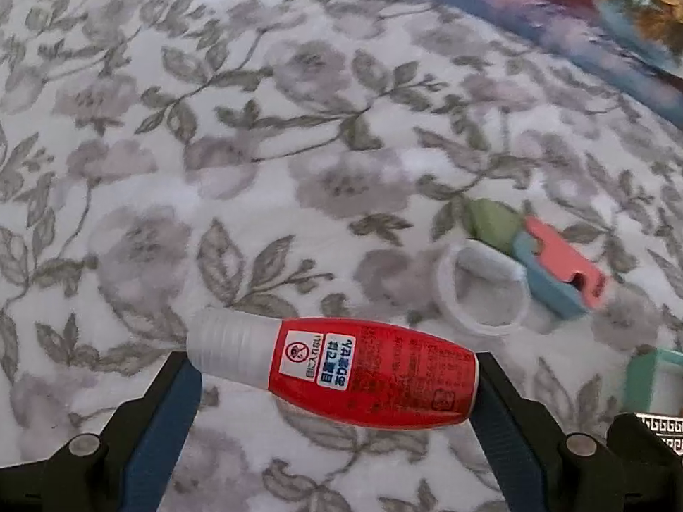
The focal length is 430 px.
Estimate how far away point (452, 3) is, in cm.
37.4
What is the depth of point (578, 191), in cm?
28.6
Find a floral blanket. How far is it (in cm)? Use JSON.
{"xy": [147, 129], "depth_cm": 27.4}
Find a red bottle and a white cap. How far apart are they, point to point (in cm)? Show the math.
Red bottle: pixel (366, 373), depth ≈ 9.6 cm
White cap: pixel (230, 345), depth ≈ 9.9 cm
Difference in the image plane ≈ 3.3 cm
Depth difference = 9.9 - 9.6 = 0.3 cm
Straight-line distance = √(difference in the image plane² + depth difference²) = √(3.3² + 0.3²) = 3.3 cm
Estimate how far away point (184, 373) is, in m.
0.096
